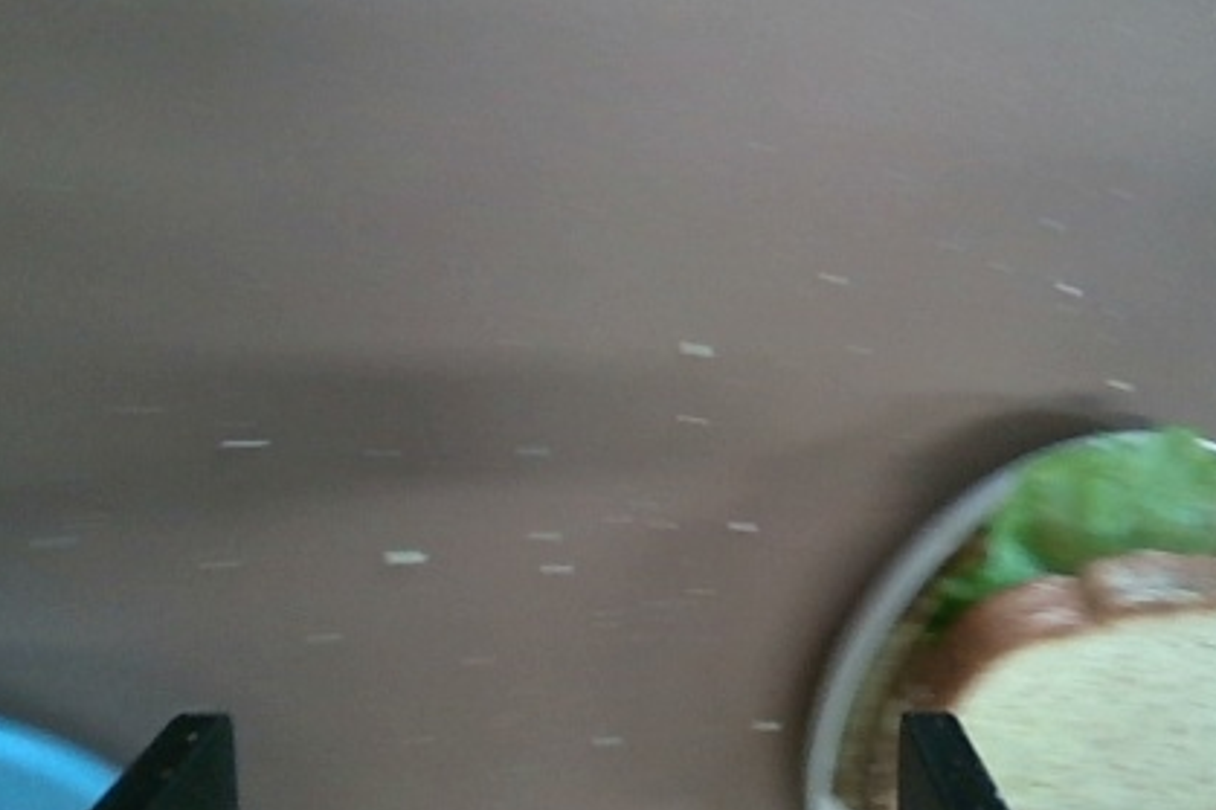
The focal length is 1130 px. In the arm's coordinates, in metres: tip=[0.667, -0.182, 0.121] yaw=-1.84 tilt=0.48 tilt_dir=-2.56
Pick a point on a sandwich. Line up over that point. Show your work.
Sandwich: at (1118, 640)
Where the gripper would land: (404, 382)
Gap right in the image ~ 0.169 m
Gap up in the image ~ -0.079 m
Image right, in the arm's axes = (cos(yaw), sin(yaw)) = (cos(-1.84), sin(-1.84)) = (-0.266, -0.964)
Image up, in the arm's axes = (-sin(yaw), cos(yaw)) = (0.964, -0.266)
Move = gap right * image right + gap up * image up = 0.169 * (-0.266, -0.964) + (-0.079) * (0.964, -0.266) = (-0.121, -0.142) m
Goal = tip + move = (0.667, -0.182) + (-0.121, -0.142) = (0.546, -0.324) m
Distance to move = sqrt((-0.121)**2 + (-0.142)**2) = 0.187 m
Lined up before the move (within 0.02 m)? 0.187 >= 0.02, so no
